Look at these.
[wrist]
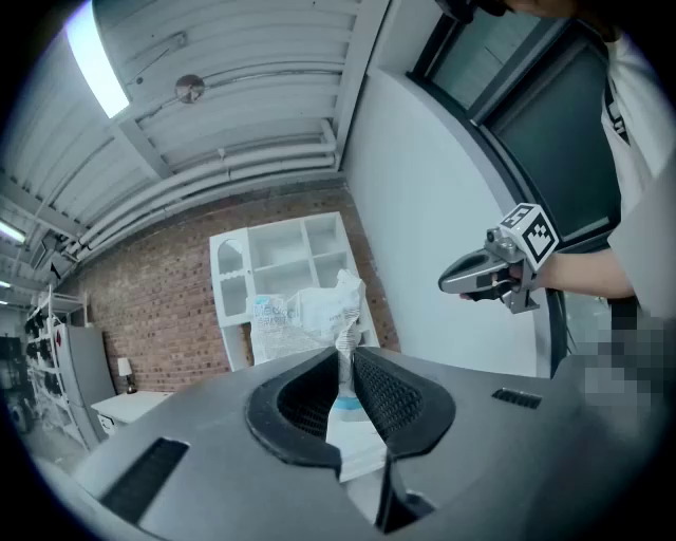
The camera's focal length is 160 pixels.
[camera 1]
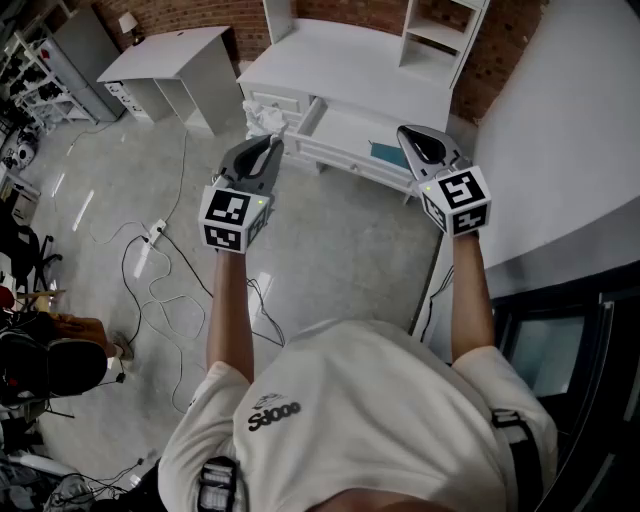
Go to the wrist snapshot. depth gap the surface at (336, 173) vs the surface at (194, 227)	0.46 m
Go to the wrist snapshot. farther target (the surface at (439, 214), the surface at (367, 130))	the surface at (367, 130)
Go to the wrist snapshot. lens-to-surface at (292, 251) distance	1.31 m
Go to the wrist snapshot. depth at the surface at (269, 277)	1.23 m
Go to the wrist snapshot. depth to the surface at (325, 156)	1.32 m
